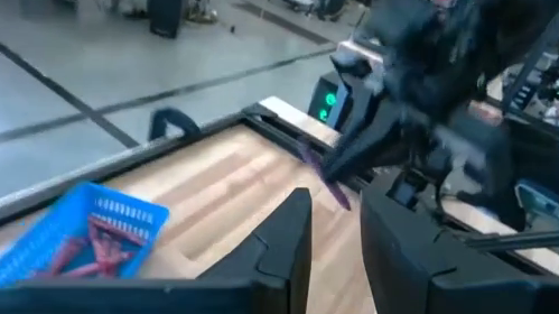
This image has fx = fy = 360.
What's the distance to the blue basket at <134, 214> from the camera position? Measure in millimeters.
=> 447
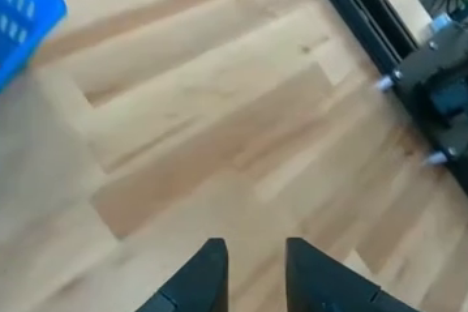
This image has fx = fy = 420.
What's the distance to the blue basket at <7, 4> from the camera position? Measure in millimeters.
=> 270
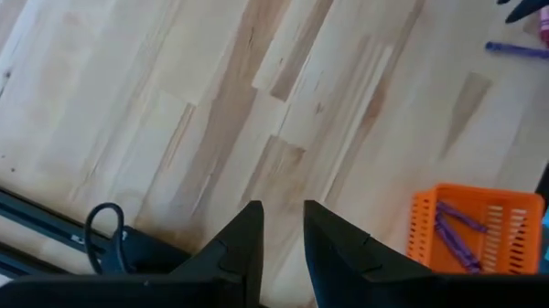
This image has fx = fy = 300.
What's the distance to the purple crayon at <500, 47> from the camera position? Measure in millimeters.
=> 349
